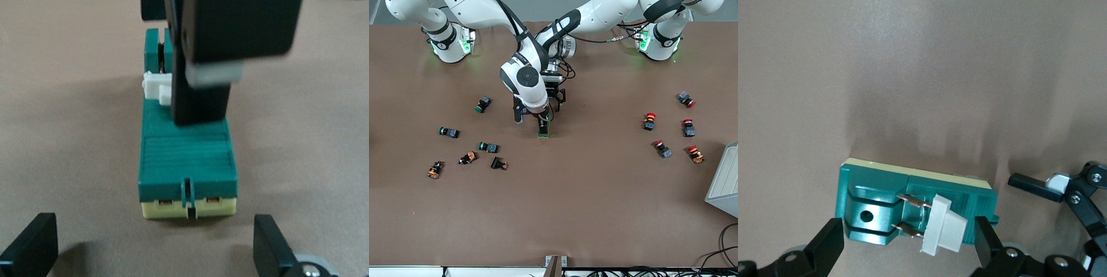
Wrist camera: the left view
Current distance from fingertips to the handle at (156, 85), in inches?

~2.8 inches.

